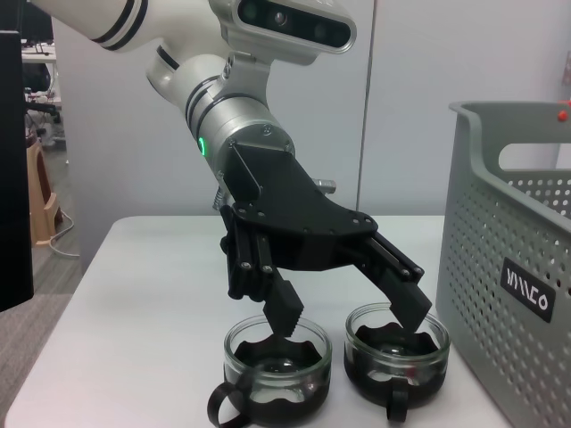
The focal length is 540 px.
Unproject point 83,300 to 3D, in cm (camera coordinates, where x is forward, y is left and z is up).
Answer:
(51.0, 19.4, -7.9)

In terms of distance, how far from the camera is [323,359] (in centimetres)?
35.5

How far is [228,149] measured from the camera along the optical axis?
0.359 m

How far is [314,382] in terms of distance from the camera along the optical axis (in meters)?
0.347

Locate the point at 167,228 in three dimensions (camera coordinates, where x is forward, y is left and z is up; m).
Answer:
(0.681, 0.156, -0.015)

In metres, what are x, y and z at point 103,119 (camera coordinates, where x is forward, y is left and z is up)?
(0.701, 0.241, 0.126)

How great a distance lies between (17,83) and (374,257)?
477 mm

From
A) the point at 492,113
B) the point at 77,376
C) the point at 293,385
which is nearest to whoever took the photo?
the point at 293,385

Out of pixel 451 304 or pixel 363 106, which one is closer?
pixel 451 304

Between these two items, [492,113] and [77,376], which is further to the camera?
[492,113]

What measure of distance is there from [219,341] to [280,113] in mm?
360

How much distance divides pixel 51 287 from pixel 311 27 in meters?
2.017

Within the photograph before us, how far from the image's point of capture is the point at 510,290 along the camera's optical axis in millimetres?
355

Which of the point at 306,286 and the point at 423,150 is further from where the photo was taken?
the point at 423,150

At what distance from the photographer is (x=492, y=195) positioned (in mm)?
374

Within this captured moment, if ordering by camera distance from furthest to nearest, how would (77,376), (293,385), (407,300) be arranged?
(77,376)
(293,385)
(407,300)

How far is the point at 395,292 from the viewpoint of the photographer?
0.935 feet

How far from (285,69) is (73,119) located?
0.918 ft

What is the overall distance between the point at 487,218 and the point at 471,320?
83 mm

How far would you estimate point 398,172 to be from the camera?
0.759m

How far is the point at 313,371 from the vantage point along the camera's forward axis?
344mm

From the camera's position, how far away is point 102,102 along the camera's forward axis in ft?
2.276

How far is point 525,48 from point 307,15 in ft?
1.599
